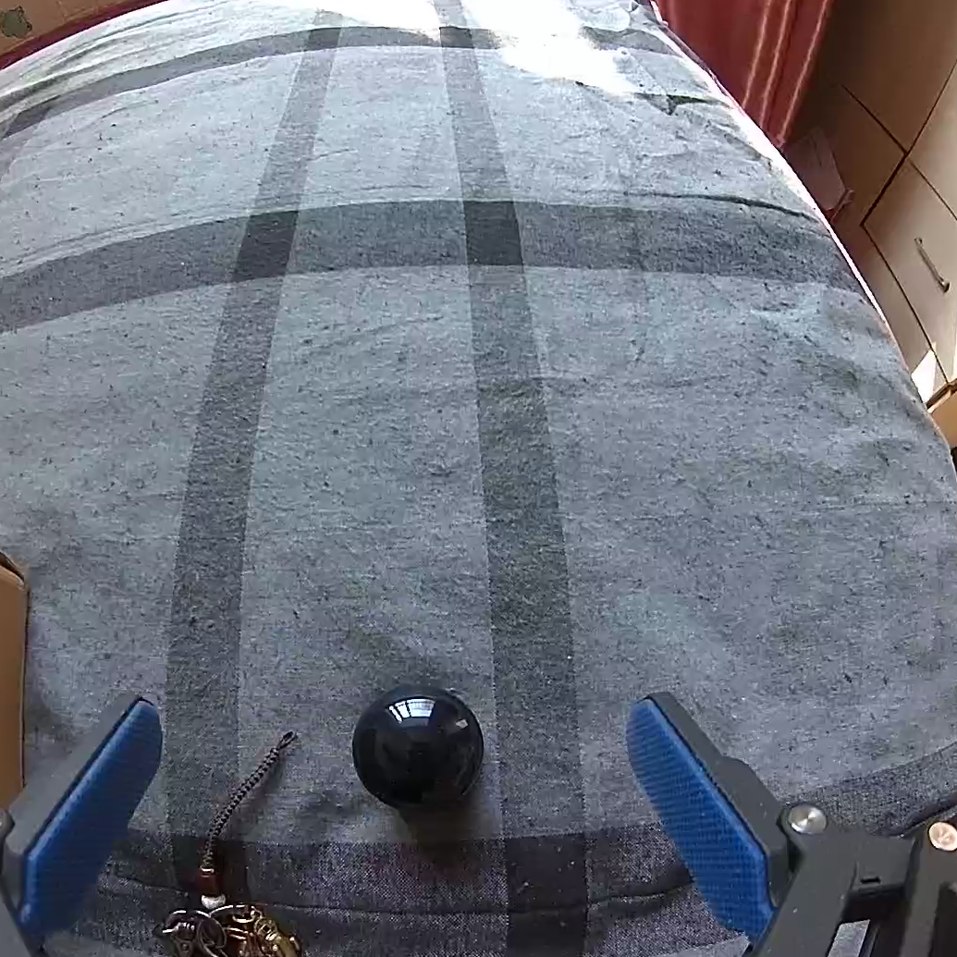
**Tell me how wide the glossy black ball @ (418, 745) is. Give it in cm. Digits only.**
3.7

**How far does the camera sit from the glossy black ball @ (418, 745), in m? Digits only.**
0.147

